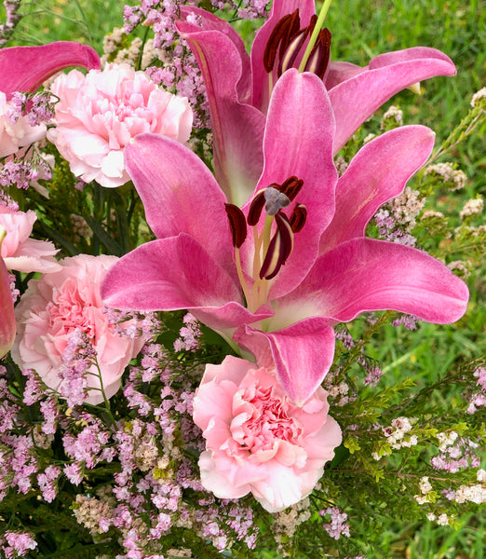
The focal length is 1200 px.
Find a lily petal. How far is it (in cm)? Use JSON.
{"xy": [301, 161], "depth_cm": 54.2}
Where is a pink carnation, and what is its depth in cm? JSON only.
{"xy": [260, 436], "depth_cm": 53.9}
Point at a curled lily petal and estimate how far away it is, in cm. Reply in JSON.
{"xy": [375, 284], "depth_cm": 53.1}
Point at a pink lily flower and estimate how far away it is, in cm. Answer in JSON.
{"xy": [280, 239], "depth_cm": 53.1}
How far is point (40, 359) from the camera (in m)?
0.571
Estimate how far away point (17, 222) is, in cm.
55.4
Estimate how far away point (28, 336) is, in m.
0.570
